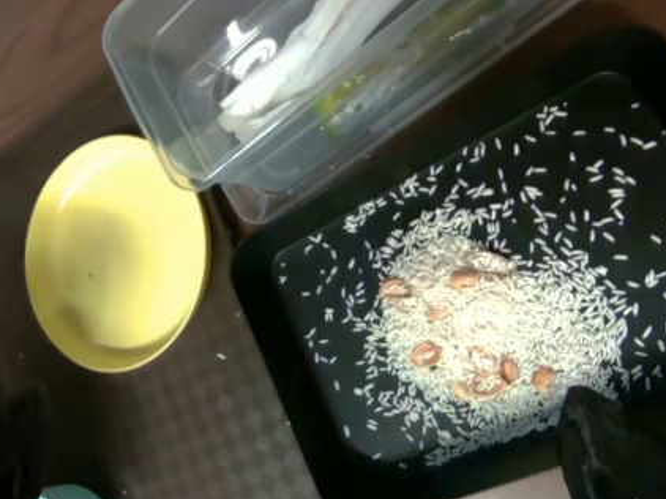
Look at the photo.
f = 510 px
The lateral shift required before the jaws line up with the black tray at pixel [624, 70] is 7 inches right.
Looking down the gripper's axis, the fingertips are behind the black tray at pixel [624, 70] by 9 inches.
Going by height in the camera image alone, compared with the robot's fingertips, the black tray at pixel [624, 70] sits higher.
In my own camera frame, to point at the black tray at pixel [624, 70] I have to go up.
